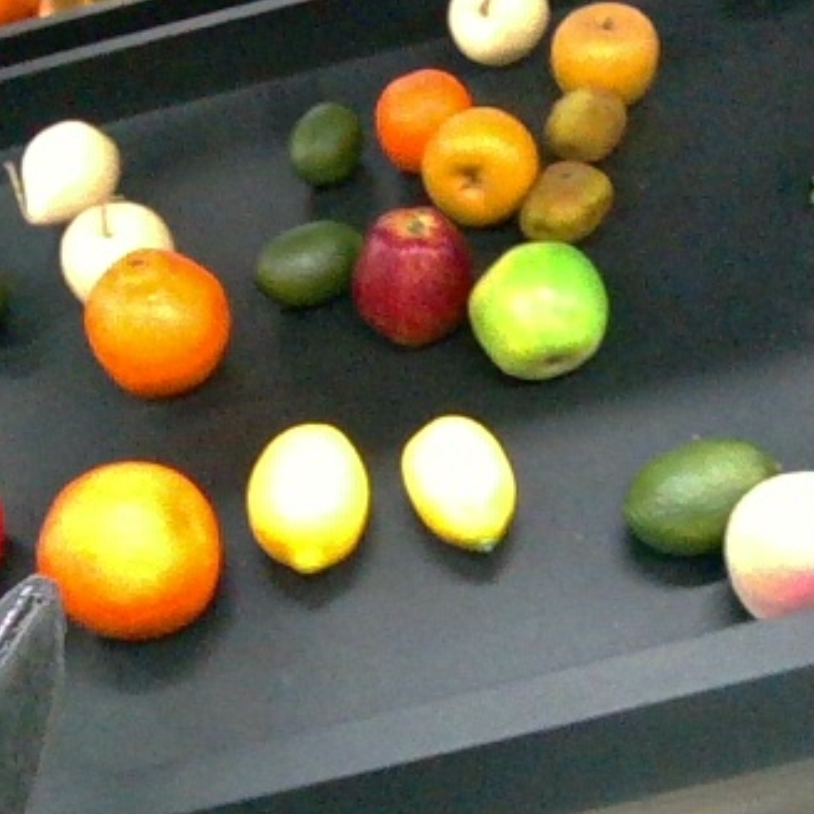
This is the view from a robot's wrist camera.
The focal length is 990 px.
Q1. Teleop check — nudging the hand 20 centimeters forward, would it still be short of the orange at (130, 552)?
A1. Yes

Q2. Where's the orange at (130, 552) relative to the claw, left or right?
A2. left

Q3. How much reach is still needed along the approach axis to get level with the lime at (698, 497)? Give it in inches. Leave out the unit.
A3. 13.1

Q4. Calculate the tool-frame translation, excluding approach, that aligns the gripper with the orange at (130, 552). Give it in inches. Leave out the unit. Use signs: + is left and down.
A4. 5.3, 10.1

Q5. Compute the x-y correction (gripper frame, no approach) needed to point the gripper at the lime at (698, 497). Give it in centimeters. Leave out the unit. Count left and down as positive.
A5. -15.5, 22.6

